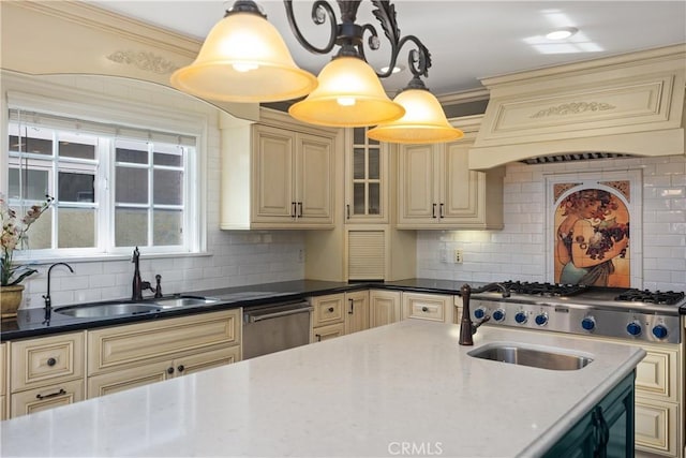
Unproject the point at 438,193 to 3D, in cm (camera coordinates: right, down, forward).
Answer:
(78, -29, 447)

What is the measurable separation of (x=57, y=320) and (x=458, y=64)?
2.95 m

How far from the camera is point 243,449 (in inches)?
48.0

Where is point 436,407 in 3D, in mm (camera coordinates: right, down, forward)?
(257, 487, 1497)

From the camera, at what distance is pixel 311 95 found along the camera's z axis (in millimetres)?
1703

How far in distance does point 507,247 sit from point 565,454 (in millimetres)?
3051

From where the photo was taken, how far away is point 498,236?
14.8ft

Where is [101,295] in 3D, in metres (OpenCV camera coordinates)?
(-1.50, 0.41, 3.39)

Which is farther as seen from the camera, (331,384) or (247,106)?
(247,106)

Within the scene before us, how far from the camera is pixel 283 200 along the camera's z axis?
13.7 ft

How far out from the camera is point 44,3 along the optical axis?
2674 mm

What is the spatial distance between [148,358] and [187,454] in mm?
1856

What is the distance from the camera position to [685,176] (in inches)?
144

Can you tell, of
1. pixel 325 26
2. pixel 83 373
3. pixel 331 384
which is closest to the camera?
pixel 331 384

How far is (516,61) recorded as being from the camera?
12.2 ft

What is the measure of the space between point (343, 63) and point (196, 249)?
8.74 feet

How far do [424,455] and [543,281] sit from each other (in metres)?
3.36

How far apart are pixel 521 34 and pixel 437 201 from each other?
1568 mm

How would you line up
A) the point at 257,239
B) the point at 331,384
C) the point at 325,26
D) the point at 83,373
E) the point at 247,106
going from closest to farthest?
the point at 331,384, the point at 83,373, the point at 325,26, the point at 247,106, the point at 257,239

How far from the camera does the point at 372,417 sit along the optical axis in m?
1.41

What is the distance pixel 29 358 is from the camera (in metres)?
2.42

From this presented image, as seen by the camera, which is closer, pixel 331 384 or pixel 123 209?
pixel 331 384

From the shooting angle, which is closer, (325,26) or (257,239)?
(325,26)
